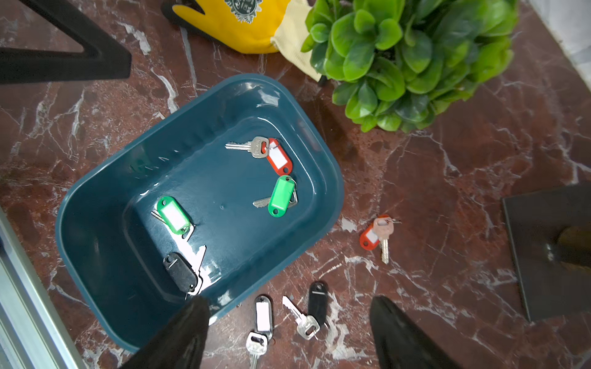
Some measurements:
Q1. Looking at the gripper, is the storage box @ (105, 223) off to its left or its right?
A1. left

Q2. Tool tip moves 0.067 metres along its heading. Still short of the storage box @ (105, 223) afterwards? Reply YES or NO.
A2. YES

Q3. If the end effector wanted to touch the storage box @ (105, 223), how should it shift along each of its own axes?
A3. left: 0.200 metres, then down: 0.046 metres, then forward: 0.119 metres

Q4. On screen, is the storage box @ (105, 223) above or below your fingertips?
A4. above

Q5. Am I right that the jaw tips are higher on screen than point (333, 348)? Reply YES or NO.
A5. YES

